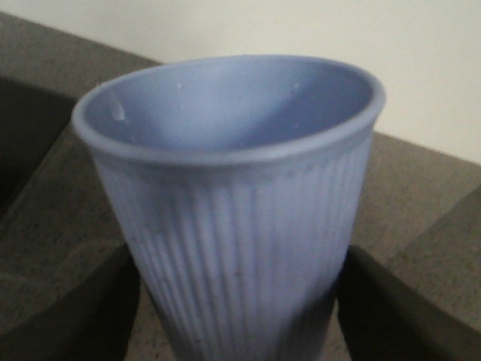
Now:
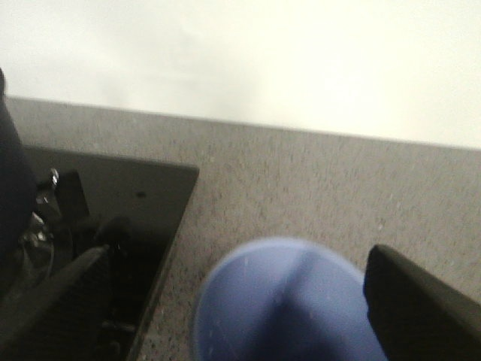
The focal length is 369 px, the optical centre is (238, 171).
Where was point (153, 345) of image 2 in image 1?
out of view
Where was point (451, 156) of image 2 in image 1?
hidden
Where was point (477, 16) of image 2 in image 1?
out of view
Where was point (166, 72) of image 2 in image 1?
out of view
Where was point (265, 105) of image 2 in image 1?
[177, 42]
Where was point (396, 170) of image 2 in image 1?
hidden
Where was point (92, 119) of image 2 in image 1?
out of view
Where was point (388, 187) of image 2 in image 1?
hidden
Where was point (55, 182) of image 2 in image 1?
out of view
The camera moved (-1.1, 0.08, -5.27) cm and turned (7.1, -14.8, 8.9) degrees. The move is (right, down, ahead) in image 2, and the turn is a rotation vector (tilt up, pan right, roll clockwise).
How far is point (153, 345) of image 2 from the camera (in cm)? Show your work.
Same point in image 1: out of view, so can't triangulate
Estimated depth ~ 25.3 cm
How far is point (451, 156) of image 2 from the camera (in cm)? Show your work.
Same point in image 1: hidden, so can't triangulate
Estimated depth ~ 43.8 cm
